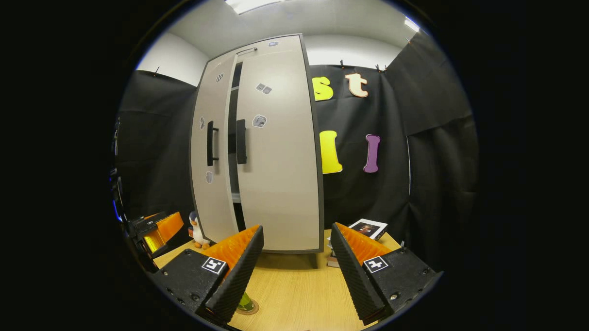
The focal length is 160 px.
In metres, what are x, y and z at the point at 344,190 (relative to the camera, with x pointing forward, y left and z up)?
(0.962, -0.331, -0.187)

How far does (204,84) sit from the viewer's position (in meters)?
0.50

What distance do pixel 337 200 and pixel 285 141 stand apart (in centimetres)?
73.1

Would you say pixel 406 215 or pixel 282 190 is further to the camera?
pixel 406 215

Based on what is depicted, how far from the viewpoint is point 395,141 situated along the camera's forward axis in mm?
953

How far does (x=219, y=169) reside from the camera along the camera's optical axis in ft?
1.34

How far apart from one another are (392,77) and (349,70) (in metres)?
0.40

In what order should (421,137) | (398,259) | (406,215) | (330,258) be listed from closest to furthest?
(398,259), (330,258), (421,137), (406,215)

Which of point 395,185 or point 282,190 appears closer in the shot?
point 282,190

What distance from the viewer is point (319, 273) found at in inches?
16.22

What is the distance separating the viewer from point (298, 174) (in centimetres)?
40.9

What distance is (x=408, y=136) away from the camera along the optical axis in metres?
0.92

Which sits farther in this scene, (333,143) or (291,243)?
(333,143)

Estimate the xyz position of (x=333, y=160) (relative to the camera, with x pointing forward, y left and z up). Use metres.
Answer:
(0.935, -0.243, 0.033)

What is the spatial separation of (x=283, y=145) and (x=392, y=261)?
38.4 cm

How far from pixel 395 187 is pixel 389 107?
70.6 centimetres

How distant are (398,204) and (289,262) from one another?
956 mm

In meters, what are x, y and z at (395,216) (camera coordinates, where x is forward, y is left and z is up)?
(0.961, -0.811, -0.455)

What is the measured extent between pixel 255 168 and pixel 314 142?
183 mm

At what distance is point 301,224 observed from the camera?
41.1 centimetres

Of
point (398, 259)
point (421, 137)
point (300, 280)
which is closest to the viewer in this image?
point (398, 259)

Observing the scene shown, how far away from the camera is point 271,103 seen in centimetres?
41.3

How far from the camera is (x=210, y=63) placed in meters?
0.52
